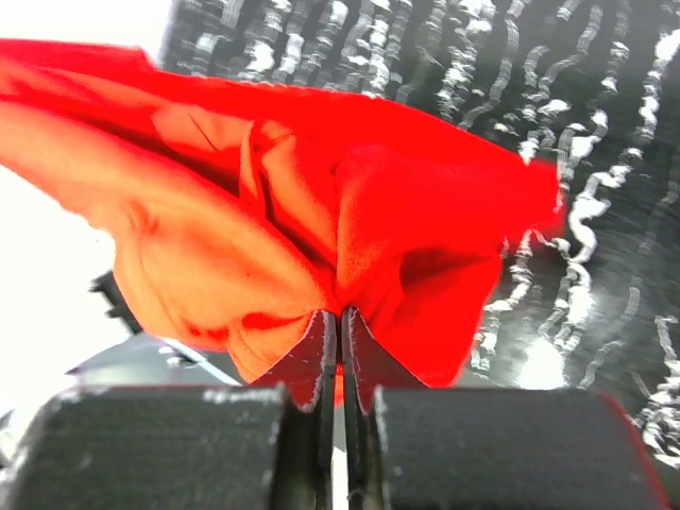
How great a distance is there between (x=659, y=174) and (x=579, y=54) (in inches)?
5.55

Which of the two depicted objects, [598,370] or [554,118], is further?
[554,118]

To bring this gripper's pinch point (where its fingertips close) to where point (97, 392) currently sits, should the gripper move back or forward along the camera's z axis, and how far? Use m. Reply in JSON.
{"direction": "back", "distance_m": 0.115}

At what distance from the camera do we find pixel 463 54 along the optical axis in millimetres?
463

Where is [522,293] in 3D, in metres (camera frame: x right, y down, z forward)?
(0.182, 0.035, 0.425)

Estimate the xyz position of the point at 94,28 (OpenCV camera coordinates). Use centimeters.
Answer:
(-39.9, -36.9, 65.6)

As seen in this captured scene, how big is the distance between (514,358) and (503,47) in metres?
0.330

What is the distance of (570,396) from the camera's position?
34 millimetres

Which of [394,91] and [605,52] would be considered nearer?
[605,52]

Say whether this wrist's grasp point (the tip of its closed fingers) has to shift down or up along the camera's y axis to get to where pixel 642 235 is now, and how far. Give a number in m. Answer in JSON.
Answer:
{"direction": "up", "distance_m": 0.042}

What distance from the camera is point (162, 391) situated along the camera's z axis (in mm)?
34

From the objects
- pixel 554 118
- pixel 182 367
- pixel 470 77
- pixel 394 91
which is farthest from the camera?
pixel 182 367

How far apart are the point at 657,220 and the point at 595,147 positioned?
3.45 inches

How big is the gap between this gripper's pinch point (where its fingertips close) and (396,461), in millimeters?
117

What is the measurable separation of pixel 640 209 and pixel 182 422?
45.3cm

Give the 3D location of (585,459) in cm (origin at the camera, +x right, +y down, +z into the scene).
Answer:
(1.8, 1.5, 3.1)

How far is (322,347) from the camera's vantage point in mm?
102

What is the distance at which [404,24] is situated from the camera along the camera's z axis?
0.498 metres

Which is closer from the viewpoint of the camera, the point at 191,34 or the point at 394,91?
the point at 394,91

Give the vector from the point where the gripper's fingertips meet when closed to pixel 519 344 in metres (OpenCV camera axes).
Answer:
(0.181, 0.068, 0.275)

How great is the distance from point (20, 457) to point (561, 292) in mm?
446

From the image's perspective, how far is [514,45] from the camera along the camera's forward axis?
1.434ft

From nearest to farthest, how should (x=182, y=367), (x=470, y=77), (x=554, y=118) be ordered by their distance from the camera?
(x=554, y=118), (x=470, y=77), (x=182, y=367)

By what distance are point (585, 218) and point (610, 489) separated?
43.2cm

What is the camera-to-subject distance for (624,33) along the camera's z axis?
0.391 meters

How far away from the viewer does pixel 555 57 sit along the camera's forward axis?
1.372 feet

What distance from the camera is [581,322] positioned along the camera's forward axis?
399 mm
